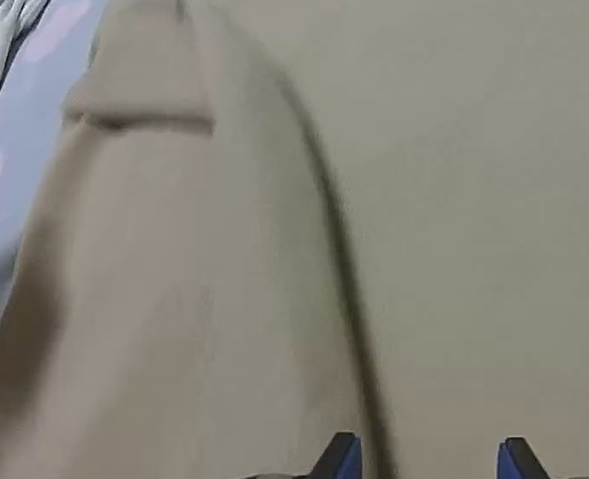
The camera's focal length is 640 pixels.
between the spot at (584,465) and the spot at (293,149) which is further from camera
=> It would be the spot at (293,149).
What depth does the camera see the spot at (528,415) at?
=> Close to 186 mm.
If I drew a straight line from the spot at (528,415) to the spot at (200,312), how long would it be?
=> Best guess: 142 mm.
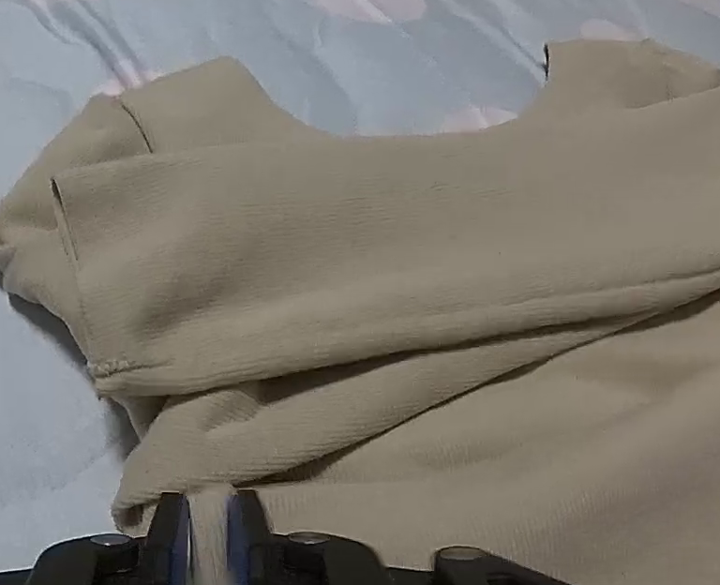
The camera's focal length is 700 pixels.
between the spot at (418,8) and the spot at (112,429) which is further from camera
=> It would be the spot at (418,8).
What depth does the camera see the spot at (156,202) at?
=> Close to 214 mm.
If I drew a straight line from the spot at (307,294) to the spot at (112,429), how long would it be?
=> Best guess: 75 mm.
